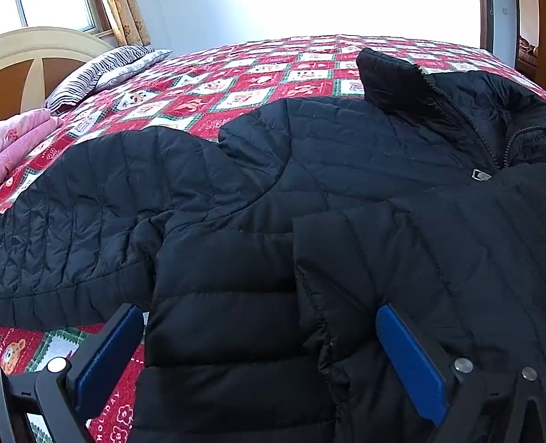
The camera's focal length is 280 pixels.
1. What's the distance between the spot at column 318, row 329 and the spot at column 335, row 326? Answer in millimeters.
6 mm
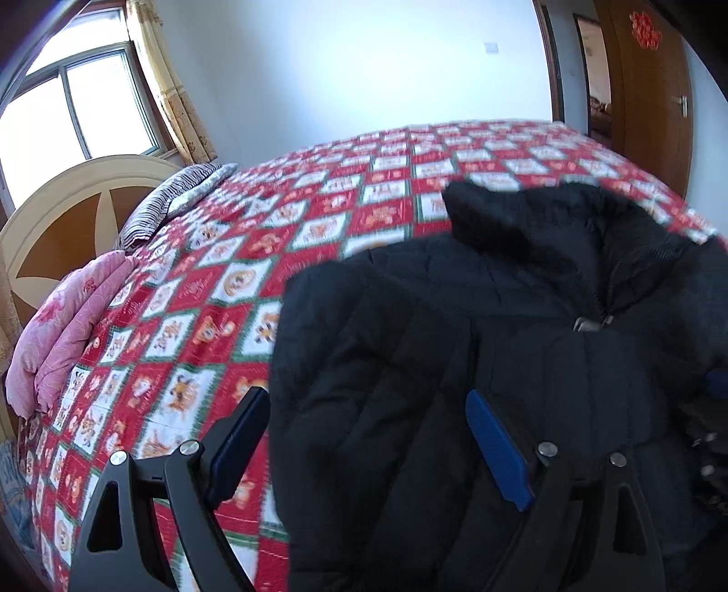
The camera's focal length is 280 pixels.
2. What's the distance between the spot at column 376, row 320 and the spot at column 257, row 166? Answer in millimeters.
1139 mm
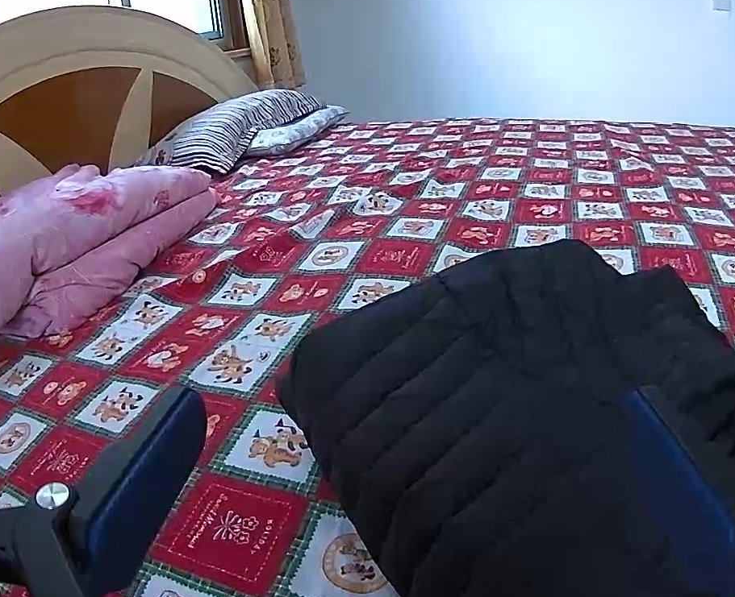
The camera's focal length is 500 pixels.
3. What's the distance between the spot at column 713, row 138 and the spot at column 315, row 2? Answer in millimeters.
1825 mm
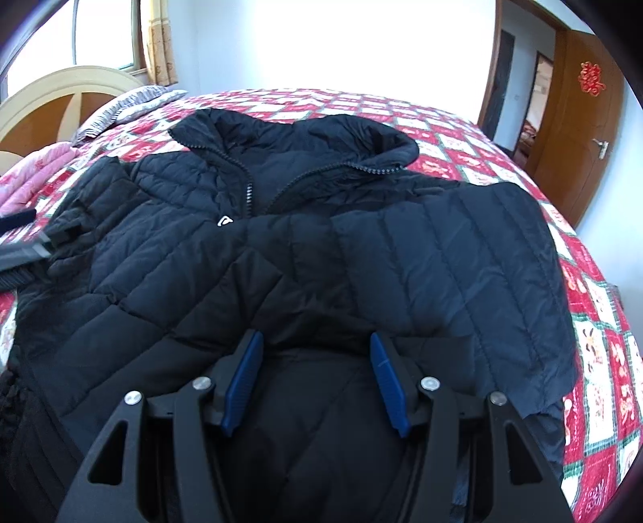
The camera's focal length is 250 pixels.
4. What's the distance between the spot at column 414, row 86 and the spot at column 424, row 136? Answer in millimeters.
1425 mm
